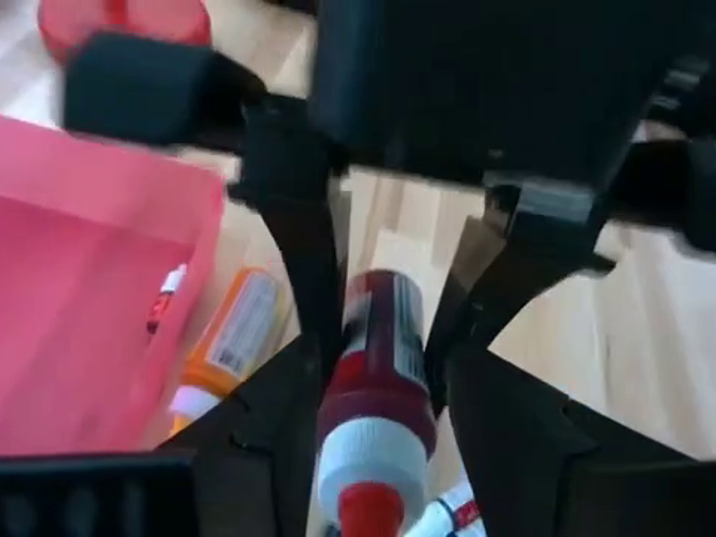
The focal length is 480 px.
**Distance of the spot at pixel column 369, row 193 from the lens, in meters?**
0.397

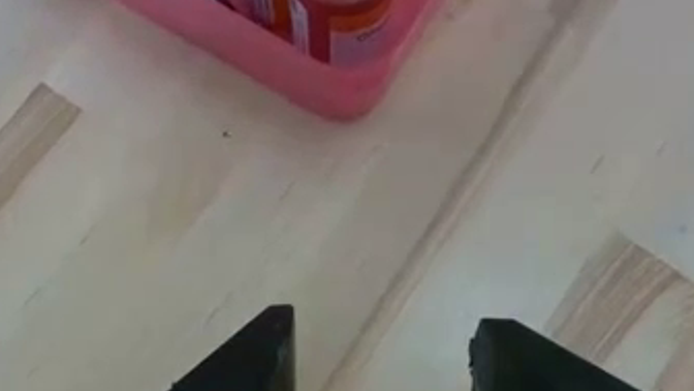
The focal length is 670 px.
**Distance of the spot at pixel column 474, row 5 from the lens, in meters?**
0.281

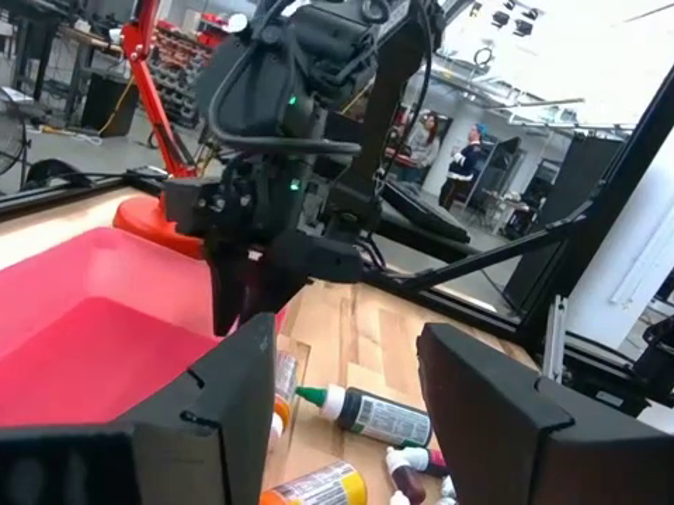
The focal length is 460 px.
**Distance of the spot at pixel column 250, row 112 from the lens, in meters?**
0.273

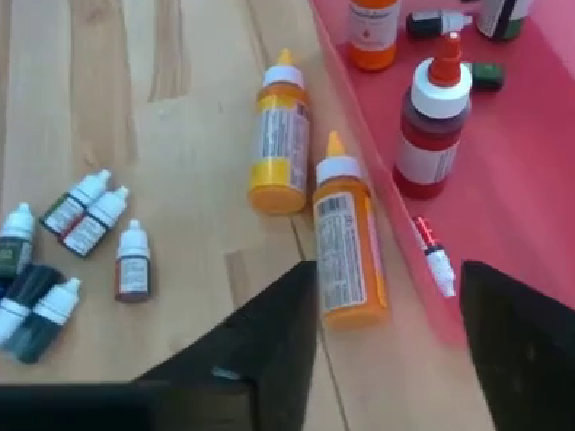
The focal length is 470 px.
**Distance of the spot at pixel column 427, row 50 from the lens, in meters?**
0.341

